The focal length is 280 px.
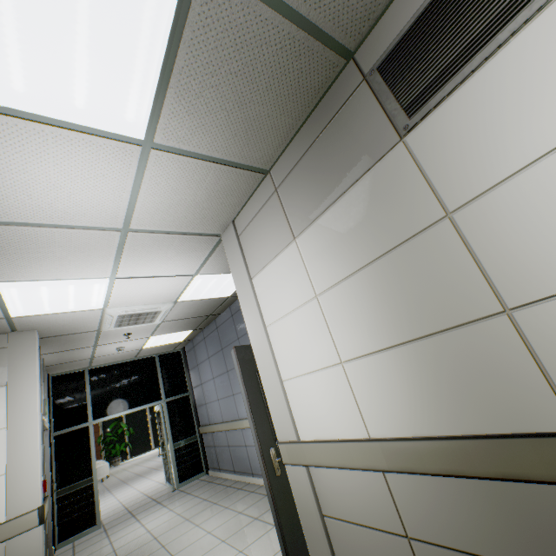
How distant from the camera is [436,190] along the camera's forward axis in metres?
1.39

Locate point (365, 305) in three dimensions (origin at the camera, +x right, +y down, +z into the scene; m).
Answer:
(0.55, 0.17, 1.74)

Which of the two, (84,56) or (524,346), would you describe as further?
(84,56)

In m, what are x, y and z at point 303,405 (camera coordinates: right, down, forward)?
(0.21, 1.02, 2.24)

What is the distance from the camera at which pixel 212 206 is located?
2.62 meters

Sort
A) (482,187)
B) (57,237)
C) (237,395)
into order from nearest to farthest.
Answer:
(482,187)
(57,237)
(237,395)

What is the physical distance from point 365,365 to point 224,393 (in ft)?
16.7

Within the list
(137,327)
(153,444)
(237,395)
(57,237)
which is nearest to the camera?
(57,237)

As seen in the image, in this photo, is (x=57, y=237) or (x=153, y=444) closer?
(x=57, y=237)

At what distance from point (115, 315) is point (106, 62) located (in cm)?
364

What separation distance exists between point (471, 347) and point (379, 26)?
5.97ft

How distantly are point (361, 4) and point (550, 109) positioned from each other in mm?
1084

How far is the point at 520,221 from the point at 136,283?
12.3ft

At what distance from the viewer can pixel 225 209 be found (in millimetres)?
2732

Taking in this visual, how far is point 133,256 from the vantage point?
299 centimetres

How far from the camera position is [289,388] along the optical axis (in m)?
2.37

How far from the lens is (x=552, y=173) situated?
106cm

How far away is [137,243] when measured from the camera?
9.18 ft

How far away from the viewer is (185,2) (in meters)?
1.26

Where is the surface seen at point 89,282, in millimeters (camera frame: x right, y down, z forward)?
(-2172, 55, 3195)

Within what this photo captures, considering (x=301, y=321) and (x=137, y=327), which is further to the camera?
(x=137, y=327)

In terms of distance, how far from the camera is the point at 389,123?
1.57 m

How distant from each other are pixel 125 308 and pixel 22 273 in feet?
5.16
